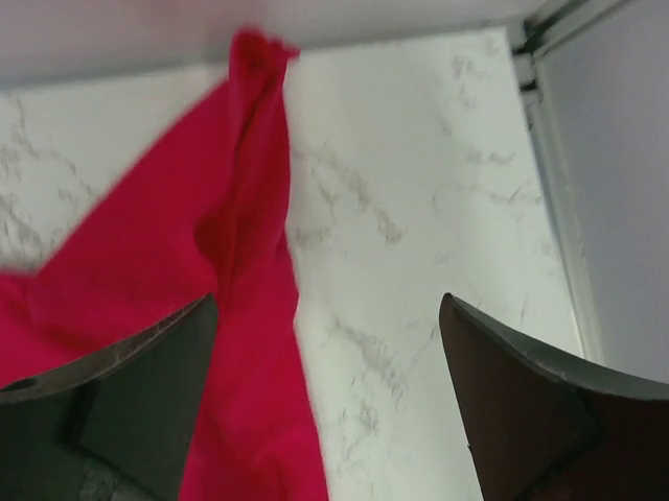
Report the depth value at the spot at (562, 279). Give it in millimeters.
Approximately 313 millimeters.
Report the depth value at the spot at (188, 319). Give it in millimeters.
Approximately 122 millimeters.
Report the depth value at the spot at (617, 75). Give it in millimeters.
Approximately 297 millimeters.
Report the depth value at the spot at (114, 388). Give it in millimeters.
Approximately 80 millimeters.
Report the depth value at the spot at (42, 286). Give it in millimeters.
Approximately 213 millimeters.
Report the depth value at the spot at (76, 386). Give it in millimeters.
Approximately 73 millimeters.
